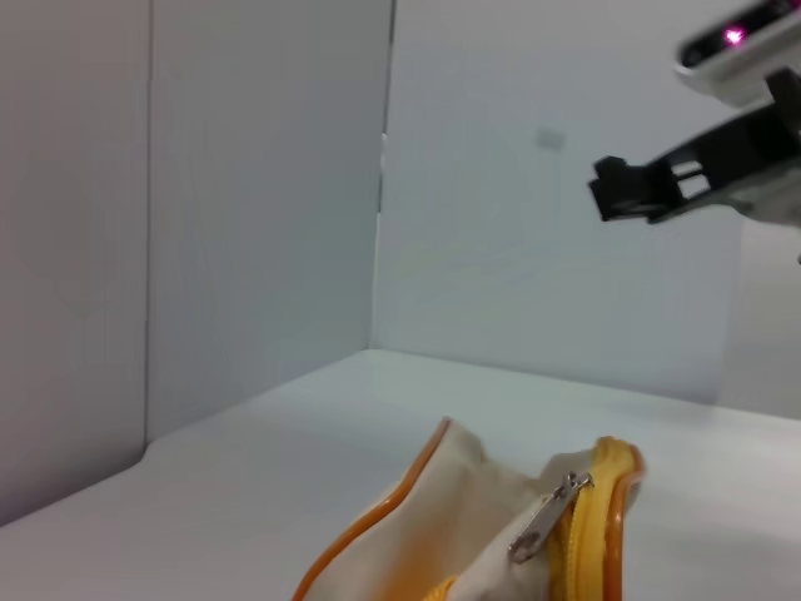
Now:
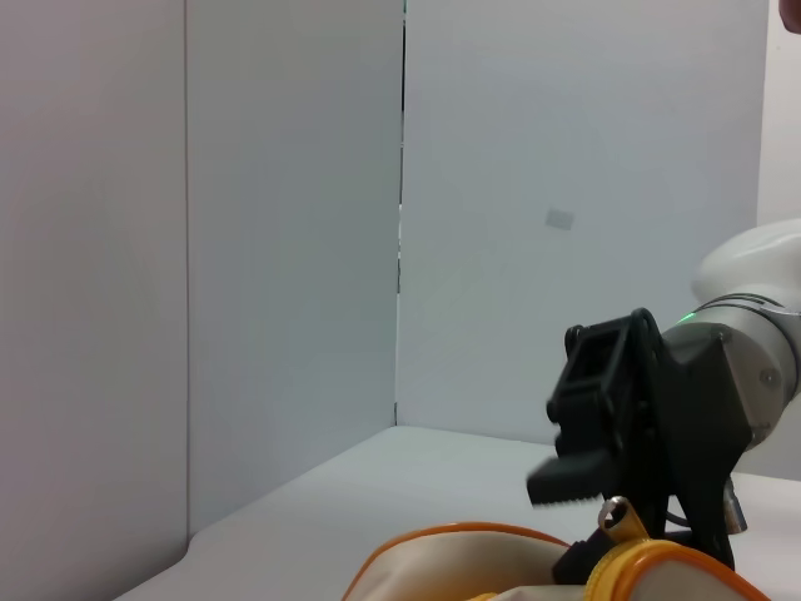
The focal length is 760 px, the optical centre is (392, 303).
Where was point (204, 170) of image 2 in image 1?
[167, 56]
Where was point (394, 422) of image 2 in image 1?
[367, 346]
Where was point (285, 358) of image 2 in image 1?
[254, 269]
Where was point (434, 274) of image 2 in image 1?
[415, 195]
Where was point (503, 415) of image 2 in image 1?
[478, 341]
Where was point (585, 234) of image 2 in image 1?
[573, 157]
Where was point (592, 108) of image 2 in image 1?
[589, 21]
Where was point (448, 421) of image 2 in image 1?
[422, 346]
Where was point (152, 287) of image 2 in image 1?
[106, 178]
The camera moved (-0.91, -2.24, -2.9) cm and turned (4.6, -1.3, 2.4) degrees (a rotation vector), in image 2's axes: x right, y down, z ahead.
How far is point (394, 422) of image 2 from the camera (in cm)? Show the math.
Same point in image 1: (367, 346)
Lens distortion: small
With the camera's turn undone = (367, 346) rotated by (-4.6, 1.3, -2.4) degrees = (387, 408)
Disparity in y = 408 - 422 = -14 px
Pixels from centre = 408 - 303 = 105 px
Depth = (focal length * move down - pixels from centre * move ahead) / disparity = (760 * (-2.24) - 105 * (-2.9)) / (-14) = (-1702.4 - (-304.5)) / (-14) = -1397.9 / (-14) = 99.9 cm
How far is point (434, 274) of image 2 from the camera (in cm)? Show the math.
Same point in image 1: (415, 195)
Lens distortion: small
With the camera's turn undone = (415, 195) rotated by (-4.6, 1.3, -2.4) degrees = (429, 255)
Disparity in y = 255 - 274 = -19 px
Pixels from centre = 255 - 303 = -48 px
Depth = (focal length * move down - pixels from centre * move ahead) / disparity = (760 * (-2.24) - (-48) * (-2.9)) / (-19) = (-1702.4 - 139.2) / (-19) = -1841.6 / (-19) = 96.9 cm
